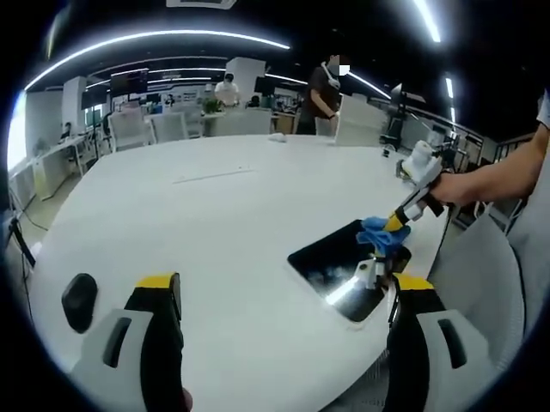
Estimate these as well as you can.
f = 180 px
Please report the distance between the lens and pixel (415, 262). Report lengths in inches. Its depth is about 12.6 inches.
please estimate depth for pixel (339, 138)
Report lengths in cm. That's 123.8 centimeters.
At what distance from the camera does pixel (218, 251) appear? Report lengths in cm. 30.4 centimeters from the camera.
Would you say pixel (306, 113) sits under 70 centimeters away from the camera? nope
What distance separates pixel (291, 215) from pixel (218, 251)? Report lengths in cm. Approximately 19.5 centimeters.
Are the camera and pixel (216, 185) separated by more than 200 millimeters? yep
